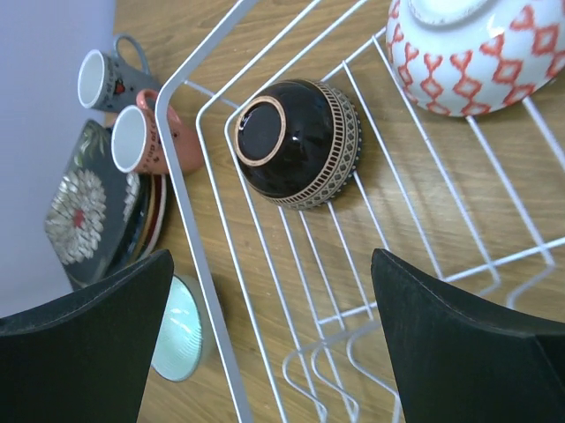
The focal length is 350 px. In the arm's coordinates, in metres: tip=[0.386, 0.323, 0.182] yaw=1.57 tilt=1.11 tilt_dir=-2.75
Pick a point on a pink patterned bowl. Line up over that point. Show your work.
Pink patterned bowl: pixel (468, 53)
Where the gripper would land: (400, 253)
Offset right in the picture ≈ 0.069 m
Offset up in the picture ≈ 0.109 m
Picture right, in the arm's axes = (cos(yaw), sin(yaw)) = (cos(1.57), sin(1.57)) = (0.001, 1.000)
Picture up, in the arm's axes = (-sin(yaw), cos(yaw)) = (-1.000, 0.001)
Move = offset right × picture right + offset up × picture up = 0.069 × (0.001, 1.000) + 0.109 × (-1.000, 0.001) = (-0.109, 0.069) m
Target = tip + move = (0.386, 0.323) + (-0.109, 0.069) = (0.277, 0.392) m
Length of the move = √((-0.109)² + 0.069²) = 0.129 m
Lined up before moving (within 0.02 m)? 0.129 ≥ 0.02, so no
